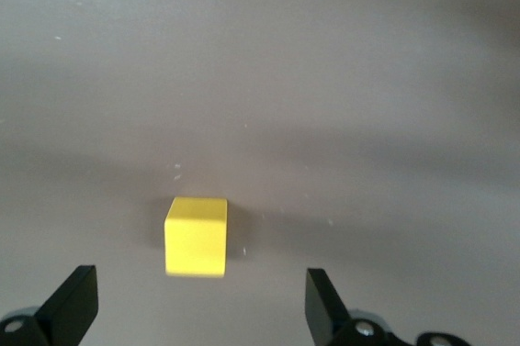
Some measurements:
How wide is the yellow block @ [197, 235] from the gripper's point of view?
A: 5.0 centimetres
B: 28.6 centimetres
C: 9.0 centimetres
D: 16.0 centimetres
A: 5.0 centimetres
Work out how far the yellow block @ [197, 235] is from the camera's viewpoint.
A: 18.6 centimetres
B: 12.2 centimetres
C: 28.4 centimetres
C: 28.4 centimetres
